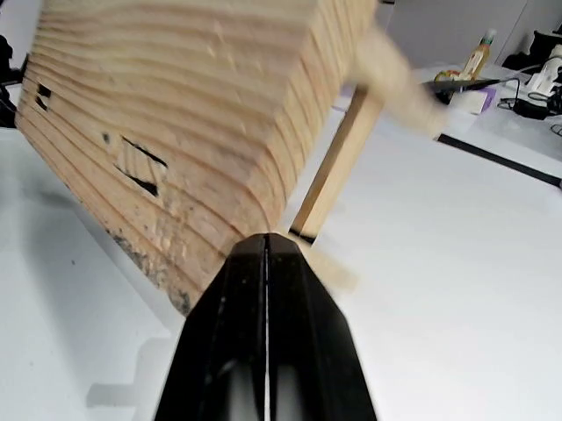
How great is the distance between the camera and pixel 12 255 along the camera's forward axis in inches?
11.78

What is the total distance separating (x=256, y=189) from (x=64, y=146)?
190 mm

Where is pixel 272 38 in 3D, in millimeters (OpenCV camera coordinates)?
(-1, -74, 105)

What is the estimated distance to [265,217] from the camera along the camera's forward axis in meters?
0.114

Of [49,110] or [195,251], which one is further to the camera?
[49,110]

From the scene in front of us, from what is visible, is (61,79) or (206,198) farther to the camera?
(61,79)

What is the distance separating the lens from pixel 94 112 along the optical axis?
0.182m

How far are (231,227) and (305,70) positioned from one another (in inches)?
2.70

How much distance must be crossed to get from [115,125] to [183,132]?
0.066m

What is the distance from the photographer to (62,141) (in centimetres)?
20.9

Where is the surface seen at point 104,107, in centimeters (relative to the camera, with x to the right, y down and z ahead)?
(-11.2, -7.7, 17.4)

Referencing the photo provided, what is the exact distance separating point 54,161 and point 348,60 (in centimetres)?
23.7

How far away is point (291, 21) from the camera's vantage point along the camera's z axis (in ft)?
0.330

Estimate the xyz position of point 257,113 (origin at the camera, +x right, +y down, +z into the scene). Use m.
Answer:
(-0.008, -0.046, 0.110)

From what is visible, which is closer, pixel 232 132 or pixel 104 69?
pixel 232 132

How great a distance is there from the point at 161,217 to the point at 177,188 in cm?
1.9

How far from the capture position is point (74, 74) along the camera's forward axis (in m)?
0.198

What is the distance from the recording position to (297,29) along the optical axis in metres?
0.100

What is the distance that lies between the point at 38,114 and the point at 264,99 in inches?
9.68

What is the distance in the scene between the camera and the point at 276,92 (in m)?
0.106

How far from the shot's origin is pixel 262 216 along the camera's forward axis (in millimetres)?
114
